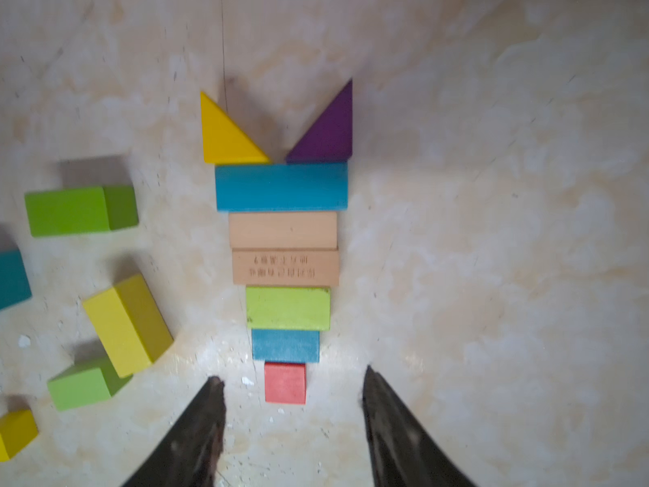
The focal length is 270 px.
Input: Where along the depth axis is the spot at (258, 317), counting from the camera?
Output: Approximately 0.194 m
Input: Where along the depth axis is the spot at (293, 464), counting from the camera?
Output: Approximately 0.230 m
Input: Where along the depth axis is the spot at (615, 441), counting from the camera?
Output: Approximately 0.227 m
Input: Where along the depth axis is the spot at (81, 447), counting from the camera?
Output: Approximately 0.229 m
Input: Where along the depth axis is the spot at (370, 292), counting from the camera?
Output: Approximately 0.208 m
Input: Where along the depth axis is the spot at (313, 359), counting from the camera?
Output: Approximately 0.200 m
